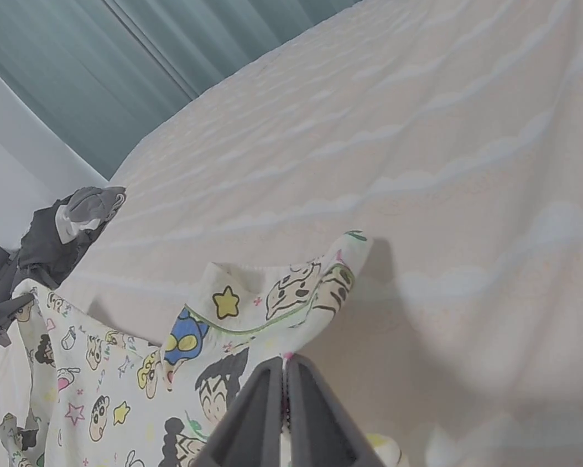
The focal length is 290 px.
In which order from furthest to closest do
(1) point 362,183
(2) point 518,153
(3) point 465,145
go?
(1) point 362,183
(3) point 465,145
(2) point 518,153

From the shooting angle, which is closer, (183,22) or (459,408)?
(459,408)

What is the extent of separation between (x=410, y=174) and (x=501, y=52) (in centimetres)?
12.9

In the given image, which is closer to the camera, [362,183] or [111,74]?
[362,183]

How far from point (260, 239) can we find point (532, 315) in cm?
20.9

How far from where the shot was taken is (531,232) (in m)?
0.11

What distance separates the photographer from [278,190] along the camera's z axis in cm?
29.2

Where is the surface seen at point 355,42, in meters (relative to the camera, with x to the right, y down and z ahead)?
(0.122, -0.345, 0.450)

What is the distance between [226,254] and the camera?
0.28 m

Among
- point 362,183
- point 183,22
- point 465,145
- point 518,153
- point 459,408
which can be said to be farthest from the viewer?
point 183,22

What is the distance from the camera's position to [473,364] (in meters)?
0.10

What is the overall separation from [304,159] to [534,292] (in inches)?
9.60

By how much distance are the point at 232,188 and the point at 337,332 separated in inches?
10.01

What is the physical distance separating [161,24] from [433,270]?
5.390 feet

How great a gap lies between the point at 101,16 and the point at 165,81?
540 mm

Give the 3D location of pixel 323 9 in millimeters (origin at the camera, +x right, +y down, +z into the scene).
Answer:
(149, -941, 1000)

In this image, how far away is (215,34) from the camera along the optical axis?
3.828ft

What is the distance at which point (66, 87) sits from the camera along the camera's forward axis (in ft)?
5.13

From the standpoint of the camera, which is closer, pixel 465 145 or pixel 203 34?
pixel 465 145

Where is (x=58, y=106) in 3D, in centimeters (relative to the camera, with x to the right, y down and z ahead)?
(-186.2, -98.5, 172.9)

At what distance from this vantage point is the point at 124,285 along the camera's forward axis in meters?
0.38

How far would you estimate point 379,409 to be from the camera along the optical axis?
120mm

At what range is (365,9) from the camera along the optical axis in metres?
0.58
